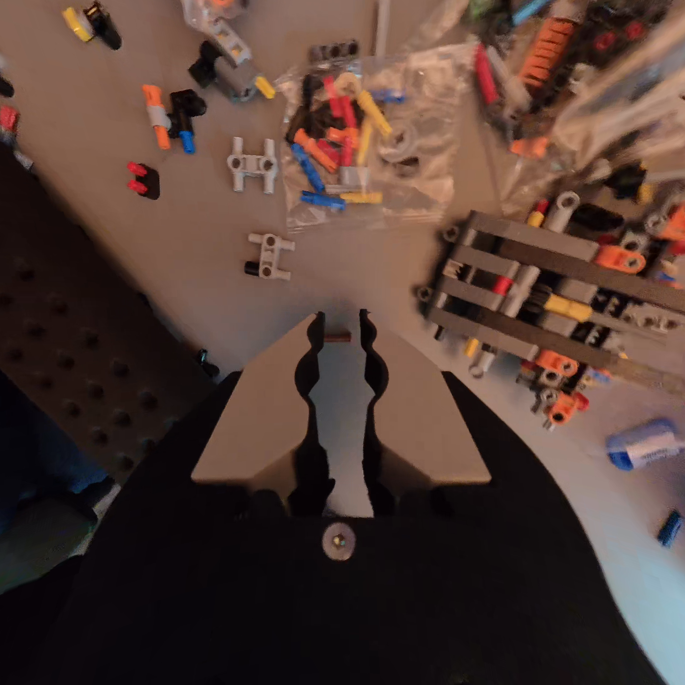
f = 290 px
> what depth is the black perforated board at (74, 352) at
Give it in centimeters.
15.8 cm
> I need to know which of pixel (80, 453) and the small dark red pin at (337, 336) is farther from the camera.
pixel (80, 453)
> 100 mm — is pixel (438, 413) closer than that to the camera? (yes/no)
yes
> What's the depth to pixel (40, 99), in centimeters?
14.9 cm
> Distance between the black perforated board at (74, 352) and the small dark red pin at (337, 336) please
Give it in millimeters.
145 mm
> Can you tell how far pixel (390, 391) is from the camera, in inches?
3.4 in
